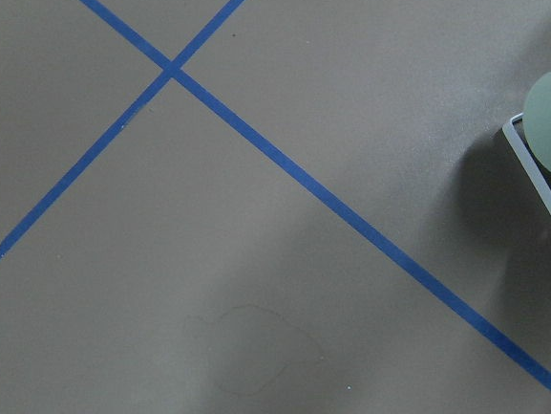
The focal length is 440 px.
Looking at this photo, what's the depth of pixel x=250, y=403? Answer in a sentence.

The distance between the lens and pixel x=250, y=403 is 323 millimeters.

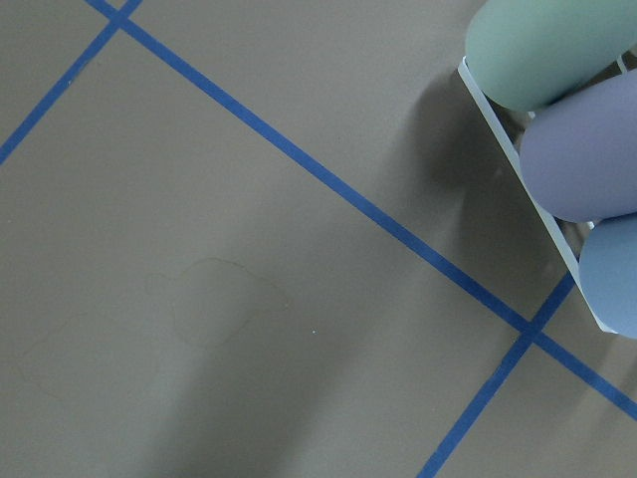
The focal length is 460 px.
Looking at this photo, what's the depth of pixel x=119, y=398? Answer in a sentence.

The distance between the lens and pixel x=119, y=398 is 336 millimeters.

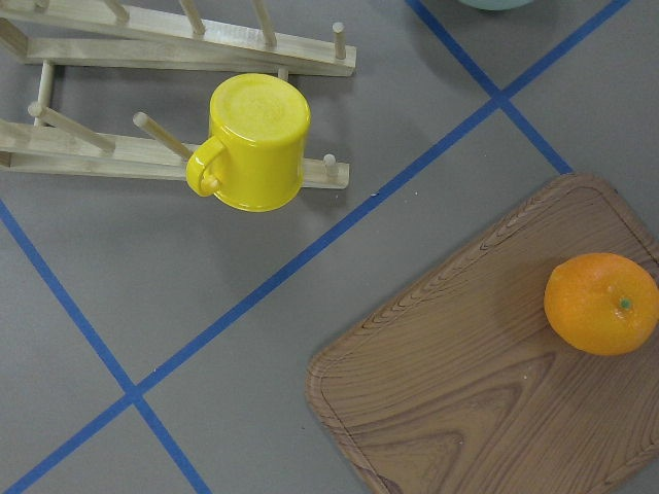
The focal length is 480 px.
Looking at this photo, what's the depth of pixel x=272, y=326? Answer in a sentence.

The distance between the lens and pixel x=272, y=326 is 401 millimeters.

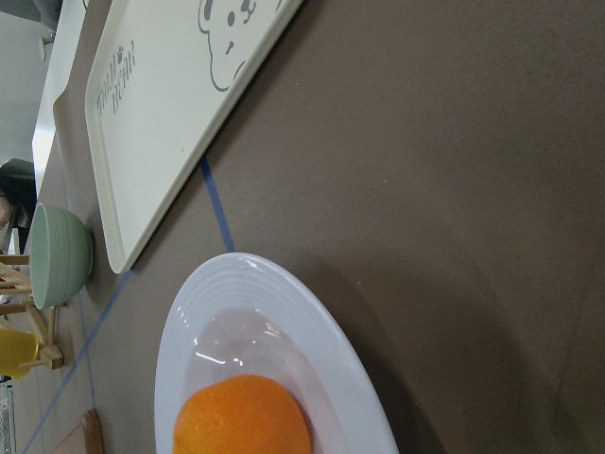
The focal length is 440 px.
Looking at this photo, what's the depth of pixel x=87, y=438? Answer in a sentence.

The distance between the lens and pixel x=87, y=438 is 527 millimeters.

